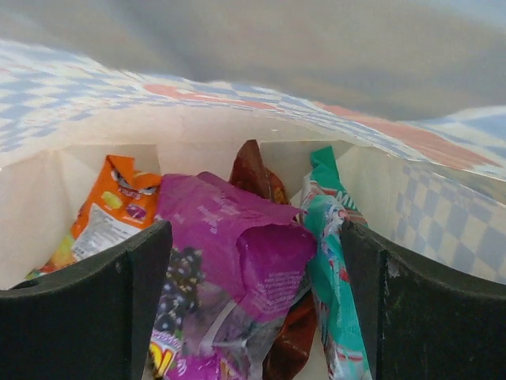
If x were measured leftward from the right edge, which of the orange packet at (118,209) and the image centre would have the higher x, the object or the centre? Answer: the object
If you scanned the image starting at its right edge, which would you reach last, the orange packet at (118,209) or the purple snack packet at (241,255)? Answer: the orange packet
